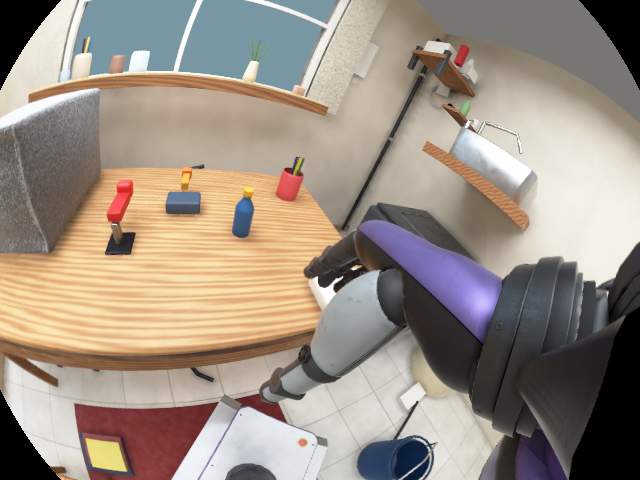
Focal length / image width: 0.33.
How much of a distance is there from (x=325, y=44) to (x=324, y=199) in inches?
56.28

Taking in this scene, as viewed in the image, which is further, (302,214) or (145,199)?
(302,214)

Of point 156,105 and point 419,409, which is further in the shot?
point 419,409

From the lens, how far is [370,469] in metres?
0.614

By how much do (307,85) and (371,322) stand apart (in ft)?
5.118

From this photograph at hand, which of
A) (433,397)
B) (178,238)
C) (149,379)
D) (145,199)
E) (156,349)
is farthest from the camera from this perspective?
(433,397)

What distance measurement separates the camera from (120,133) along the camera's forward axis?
0.839m

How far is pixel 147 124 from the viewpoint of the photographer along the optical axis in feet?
3.022

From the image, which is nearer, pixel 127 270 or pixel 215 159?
pixel 127 270

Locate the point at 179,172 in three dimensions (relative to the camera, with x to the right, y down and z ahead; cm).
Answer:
(-71.8, -34.5, 88.5)

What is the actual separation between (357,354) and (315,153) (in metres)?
1.764

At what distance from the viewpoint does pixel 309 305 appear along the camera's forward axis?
617 mm

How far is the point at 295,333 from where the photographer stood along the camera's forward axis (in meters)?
0.544

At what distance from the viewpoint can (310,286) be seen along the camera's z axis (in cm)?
65.9

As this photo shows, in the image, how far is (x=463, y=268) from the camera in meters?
0.089

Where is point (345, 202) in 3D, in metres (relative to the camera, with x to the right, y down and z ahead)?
(0.275, -0.405, 2.263)

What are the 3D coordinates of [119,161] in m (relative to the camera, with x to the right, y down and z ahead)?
(-1.416, -0.554, 0.951)

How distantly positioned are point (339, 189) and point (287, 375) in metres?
2.047

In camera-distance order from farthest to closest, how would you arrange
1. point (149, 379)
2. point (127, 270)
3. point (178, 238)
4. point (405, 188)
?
point (405, 188)
point (149, 379)
point (178, 238)
point (127, 270)

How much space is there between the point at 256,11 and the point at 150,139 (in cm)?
107.0

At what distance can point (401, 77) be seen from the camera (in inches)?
55.71

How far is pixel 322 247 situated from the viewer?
85.8 centimetres

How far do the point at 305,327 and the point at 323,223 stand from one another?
1.809ft
